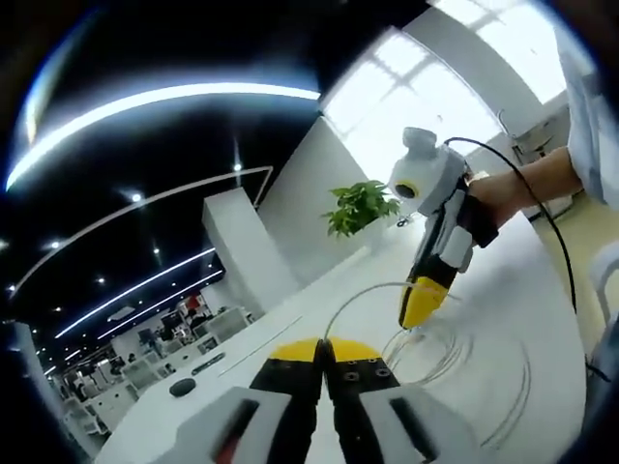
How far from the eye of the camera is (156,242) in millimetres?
3017

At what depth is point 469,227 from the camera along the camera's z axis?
141mm

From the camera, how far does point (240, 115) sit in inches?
80.97

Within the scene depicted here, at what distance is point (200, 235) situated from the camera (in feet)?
12.938

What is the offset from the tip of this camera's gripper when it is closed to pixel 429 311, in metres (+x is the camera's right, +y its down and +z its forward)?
(0.098, 0.008, 0.029)

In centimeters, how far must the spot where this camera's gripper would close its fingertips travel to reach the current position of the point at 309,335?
26.3

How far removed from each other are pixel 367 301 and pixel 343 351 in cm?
28.9

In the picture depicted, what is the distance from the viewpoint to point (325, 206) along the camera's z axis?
3136 millimetres

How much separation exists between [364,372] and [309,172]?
325.8 cm

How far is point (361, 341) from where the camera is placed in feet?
0.754

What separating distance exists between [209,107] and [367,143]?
199.5 centimetres

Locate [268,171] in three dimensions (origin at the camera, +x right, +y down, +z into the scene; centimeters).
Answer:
(-93.5, -131.8, 346.9)

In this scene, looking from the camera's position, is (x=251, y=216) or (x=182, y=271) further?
(x=182, y=271)

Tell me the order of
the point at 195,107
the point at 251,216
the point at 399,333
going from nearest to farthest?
the point at 399,333, the point at 195,107, the point at 251,216

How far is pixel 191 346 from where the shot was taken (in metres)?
1.790

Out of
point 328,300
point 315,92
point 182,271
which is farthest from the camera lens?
point 182,271

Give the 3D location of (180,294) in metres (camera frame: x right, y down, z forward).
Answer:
(-4.060, 1.452, 4.832)

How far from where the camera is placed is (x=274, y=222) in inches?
163.59

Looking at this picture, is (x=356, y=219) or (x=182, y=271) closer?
(x=356, y=219)

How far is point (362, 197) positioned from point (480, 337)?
2.800 ft

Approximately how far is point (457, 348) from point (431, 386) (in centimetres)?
3.8

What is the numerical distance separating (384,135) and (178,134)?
2.490 meters

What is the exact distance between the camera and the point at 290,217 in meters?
3.764

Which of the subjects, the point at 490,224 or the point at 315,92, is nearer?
the point at 490,224

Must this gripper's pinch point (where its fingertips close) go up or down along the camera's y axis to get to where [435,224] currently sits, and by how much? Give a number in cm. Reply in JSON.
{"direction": "up", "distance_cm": 7.1}

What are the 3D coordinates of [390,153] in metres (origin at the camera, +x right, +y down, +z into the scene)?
(0.863, -1.122, 2.243)

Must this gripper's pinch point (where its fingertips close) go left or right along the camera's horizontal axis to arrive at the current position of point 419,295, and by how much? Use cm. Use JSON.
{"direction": "right", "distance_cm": 8.6}
